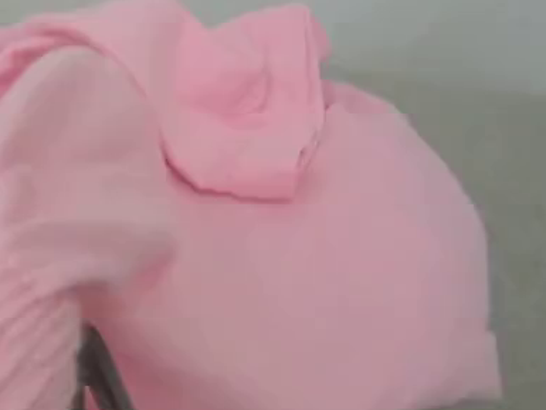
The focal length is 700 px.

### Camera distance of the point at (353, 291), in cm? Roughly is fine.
20 cm

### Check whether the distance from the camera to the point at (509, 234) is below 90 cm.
yes

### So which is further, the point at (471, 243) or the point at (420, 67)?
the point at (420, 67)

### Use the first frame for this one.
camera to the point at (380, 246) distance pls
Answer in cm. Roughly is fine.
21 cm

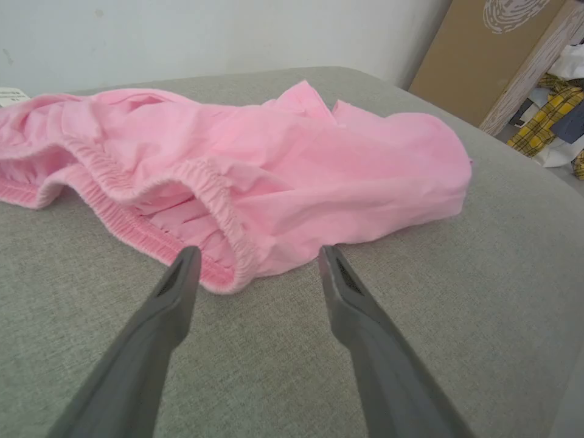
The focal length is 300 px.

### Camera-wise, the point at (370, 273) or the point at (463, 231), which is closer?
the point at (370, 273)

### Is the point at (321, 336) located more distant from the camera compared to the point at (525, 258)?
no

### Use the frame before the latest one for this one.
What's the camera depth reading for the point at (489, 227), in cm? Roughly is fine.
35 cm

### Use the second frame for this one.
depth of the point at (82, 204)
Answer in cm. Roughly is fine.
17 cm

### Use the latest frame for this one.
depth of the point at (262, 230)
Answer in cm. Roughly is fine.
16 cm

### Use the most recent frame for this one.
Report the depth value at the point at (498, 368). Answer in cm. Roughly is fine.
18 cm

